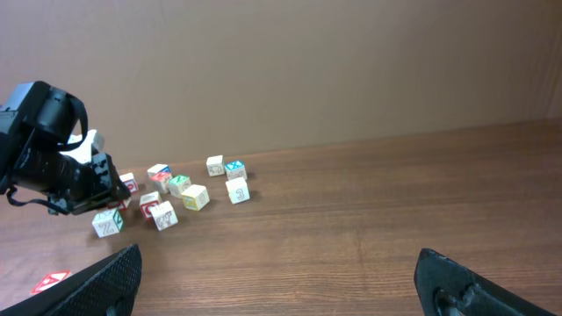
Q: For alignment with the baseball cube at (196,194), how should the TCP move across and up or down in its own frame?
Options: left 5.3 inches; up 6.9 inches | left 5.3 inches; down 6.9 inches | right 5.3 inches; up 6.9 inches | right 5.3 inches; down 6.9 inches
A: left 5.3 inches; down 6.9 inches
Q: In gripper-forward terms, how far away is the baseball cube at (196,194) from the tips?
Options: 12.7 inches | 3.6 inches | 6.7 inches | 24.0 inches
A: 12.7 inches
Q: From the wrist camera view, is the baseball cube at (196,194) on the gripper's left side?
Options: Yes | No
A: Yes
